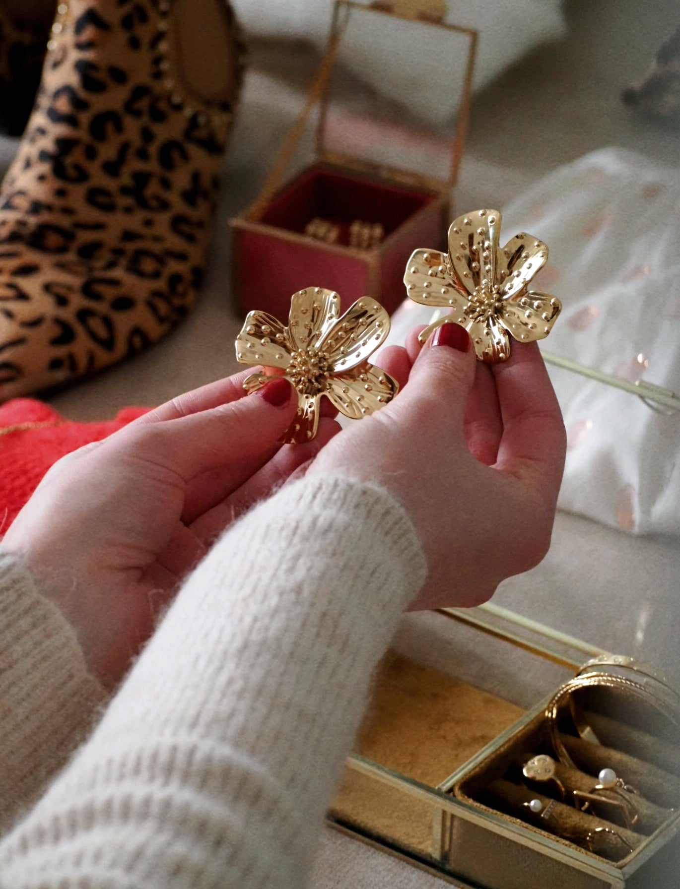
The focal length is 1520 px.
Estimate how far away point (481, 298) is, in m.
0.453
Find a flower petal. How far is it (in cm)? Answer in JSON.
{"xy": [475, 247], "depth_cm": 45.5}
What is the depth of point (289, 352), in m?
0.459
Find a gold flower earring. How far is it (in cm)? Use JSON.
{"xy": [321, 356], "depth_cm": 45.7}
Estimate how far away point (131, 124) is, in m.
0.761
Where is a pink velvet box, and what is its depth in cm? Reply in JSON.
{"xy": [336, 263], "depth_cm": 70.8}
